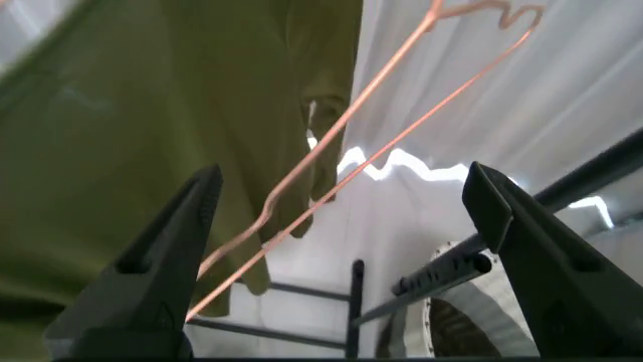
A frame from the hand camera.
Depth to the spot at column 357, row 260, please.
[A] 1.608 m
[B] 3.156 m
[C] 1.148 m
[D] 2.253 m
C
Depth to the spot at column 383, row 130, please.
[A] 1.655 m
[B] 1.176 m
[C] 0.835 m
B
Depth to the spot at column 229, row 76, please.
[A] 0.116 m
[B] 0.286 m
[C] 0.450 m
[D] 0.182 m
B
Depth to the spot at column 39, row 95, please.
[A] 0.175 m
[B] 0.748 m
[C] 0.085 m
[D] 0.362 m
A
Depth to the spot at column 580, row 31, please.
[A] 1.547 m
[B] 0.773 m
B
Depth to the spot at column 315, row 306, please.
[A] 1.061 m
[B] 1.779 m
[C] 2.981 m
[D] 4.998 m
A
